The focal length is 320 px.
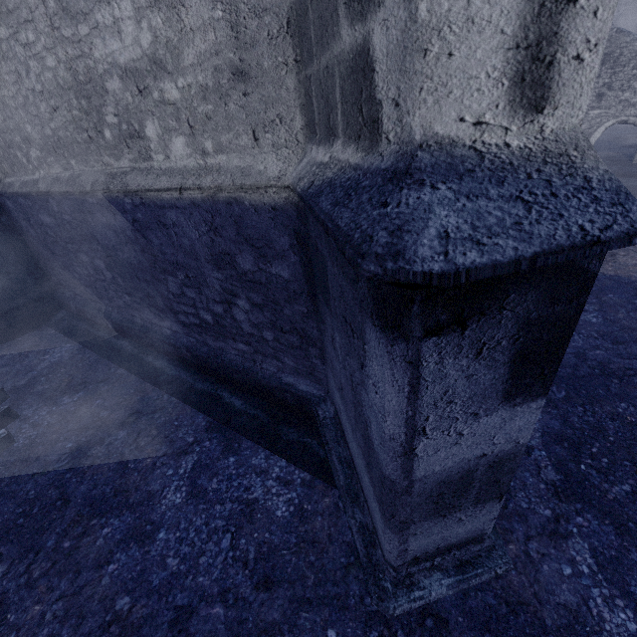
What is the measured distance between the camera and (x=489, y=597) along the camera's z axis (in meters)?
2.11

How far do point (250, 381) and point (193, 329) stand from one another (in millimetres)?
1016

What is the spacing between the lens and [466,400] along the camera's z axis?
1.14 metres

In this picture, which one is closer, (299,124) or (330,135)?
(330,135)

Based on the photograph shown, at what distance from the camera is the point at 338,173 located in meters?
1.27

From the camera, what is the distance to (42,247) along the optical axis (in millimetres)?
5398

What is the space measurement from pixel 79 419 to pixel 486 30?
4990mm

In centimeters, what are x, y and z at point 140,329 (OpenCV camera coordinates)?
(-264, 17, 474)

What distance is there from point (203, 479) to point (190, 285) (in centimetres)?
194

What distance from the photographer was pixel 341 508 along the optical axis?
2693 millimetres

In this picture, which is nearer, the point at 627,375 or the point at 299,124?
the point at 299,124

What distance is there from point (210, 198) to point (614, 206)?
7.78ft

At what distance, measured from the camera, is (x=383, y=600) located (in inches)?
70.4

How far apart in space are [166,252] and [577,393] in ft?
14.9

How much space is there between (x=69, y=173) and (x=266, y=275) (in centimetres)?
318

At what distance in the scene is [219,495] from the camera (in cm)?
291

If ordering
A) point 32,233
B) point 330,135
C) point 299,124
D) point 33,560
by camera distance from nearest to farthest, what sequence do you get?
point 330,135
point 299,124
point 33,560
point 32,233

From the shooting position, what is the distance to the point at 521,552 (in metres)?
2.29

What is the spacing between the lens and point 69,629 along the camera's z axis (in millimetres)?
2225

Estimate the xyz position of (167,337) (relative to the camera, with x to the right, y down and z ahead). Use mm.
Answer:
(-2088, 269, 4410)

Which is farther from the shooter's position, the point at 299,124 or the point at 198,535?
the point at 198,535

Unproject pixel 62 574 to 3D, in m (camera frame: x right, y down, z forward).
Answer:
(-2.02, 2.02, 2.52)

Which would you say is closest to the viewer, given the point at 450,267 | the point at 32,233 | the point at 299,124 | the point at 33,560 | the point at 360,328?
the point at 450,267
